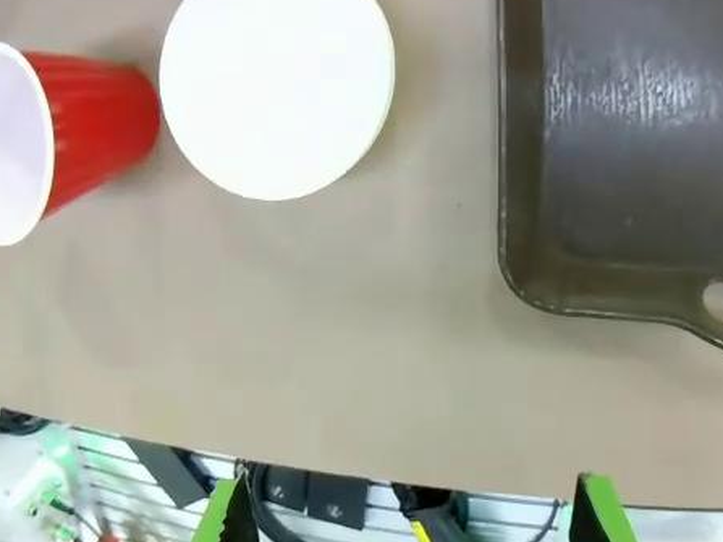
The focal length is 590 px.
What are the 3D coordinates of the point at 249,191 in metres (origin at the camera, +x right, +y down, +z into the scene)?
(-0.052, -0.037, 0.268)

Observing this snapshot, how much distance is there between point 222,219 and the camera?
1.093ft

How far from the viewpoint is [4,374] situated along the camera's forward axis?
452mm

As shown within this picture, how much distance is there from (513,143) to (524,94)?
1.04 inches

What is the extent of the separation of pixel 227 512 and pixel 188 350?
0.273 metres

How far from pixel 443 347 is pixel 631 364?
0.338ft

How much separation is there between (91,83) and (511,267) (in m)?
0.223

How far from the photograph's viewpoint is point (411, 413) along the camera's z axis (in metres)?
0.334

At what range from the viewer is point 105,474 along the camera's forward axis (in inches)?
26.09

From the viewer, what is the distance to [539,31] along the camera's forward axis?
0.809 ft

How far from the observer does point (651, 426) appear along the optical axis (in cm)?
29.2

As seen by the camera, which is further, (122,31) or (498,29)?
(122,31)

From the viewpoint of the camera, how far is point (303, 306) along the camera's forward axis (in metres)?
0.334

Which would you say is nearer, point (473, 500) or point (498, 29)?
point (498, 29)

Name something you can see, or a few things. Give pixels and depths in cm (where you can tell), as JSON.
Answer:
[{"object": "bowl", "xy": [280, 73]}, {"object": "red cup", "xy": [34, 136], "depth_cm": 23.1}, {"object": "tray", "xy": [722, 104], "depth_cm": 23.0}]

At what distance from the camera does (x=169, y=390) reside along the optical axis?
0.389 meters

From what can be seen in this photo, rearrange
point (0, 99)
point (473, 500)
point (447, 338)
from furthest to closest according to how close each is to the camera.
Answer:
point (473, 500) > point (447, 338) > point (0, 99)

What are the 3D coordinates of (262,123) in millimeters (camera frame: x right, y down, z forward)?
(-45, -68, 261)
